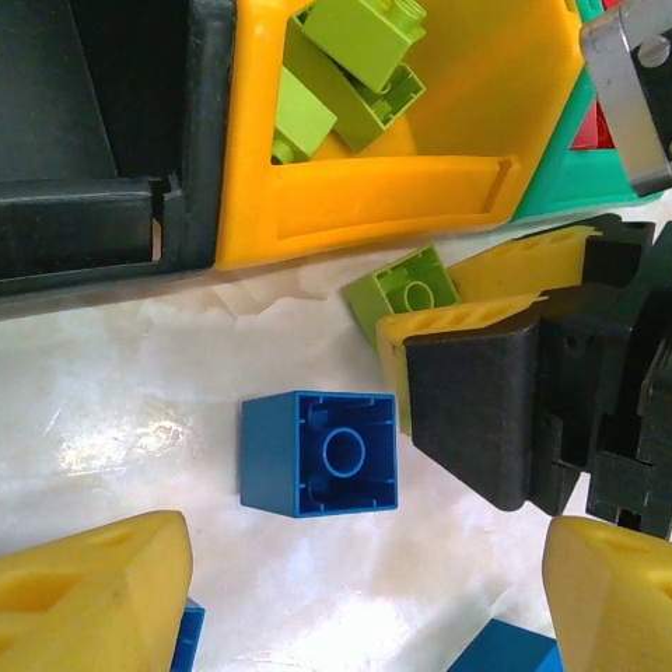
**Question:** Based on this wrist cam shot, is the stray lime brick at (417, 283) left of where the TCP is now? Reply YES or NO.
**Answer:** NO

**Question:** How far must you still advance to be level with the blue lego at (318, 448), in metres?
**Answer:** 0.050 metres

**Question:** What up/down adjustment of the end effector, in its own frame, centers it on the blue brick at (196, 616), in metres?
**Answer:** 0.049 metres down

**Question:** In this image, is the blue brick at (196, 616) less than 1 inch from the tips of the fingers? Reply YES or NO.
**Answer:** NO

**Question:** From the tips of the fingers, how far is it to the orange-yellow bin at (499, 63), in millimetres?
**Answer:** 171 millimetres

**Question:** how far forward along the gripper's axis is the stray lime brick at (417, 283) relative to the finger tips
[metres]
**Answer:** 0.116 metres

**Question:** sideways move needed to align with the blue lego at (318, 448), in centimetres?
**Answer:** 1.3 centimetres left

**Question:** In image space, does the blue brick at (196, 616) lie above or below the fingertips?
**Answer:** below

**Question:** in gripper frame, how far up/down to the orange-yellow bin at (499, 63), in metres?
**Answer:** 0.075 metres up

